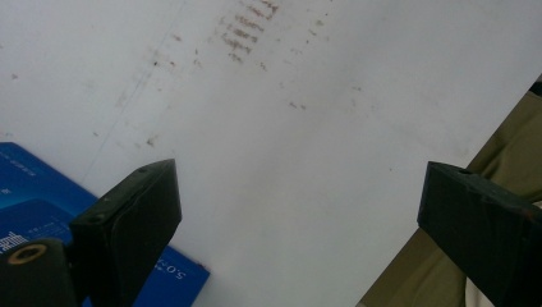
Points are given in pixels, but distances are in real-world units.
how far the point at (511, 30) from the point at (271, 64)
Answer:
20.6 centimeters
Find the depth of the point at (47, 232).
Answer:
20.8 centimeters
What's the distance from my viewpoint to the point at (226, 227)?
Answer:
27.3 centimeters
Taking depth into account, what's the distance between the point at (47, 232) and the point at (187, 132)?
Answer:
13.3 centimeters
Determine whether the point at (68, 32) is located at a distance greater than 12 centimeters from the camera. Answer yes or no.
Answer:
yes
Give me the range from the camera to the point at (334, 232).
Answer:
26.5 centimeters
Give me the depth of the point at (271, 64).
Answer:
25.3 centimeters
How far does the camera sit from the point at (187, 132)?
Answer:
26.7 centimeters
